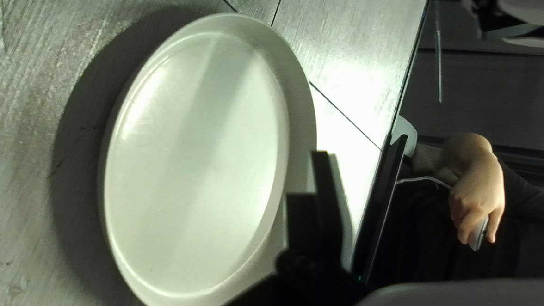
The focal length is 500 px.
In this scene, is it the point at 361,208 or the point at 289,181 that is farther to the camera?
the point at 361,208

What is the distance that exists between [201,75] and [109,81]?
86 mm

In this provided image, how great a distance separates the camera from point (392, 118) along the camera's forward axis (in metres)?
0.73

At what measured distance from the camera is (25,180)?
0.31m

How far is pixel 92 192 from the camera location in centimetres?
34.9

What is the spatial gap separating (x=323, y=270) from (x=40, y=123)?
26.5cm

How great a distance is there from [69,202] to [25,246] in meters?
0.04

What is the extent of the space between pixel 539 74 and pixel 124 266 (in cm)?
201.4

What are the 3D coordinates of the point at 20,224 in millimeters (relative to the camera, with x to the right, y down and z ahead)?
(-156, 45, 309)

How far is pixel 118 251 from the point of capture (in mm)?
352

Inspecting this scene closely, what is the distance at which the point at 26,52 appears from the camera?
301 mm

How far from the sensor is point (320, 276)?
0.10 meters

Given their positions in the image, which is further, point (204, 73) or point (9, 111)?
point (204, 73)

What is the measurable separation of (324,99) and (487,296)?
0.50m

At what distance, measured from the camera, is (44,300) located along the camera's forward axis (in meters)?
0.33

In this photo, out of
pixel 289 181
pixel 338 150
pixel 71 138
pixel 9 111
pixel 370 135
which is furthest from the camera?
pixel 370 135

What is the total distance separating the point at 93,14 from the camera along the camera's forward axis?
333 millimetres

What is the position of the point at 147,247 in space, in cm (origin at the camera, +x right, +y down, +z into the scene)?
(-9.7, 7.4, 38.9)

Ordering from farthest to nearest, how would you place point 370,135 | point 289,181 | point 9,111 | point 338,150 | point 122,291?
1. point 370,135
2. point 338,150
3. point 289,181
4. point 122,291
5. point 9,111

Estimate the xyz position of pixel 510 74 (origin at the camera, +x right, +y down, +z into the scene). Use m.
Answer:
(0.961, -0.316, 2.016)

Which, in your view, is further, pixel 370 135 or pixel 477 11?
pixel 370 135

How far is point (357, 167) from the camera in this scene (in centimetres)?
66.2

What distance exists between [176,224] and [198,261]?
0.156 feet
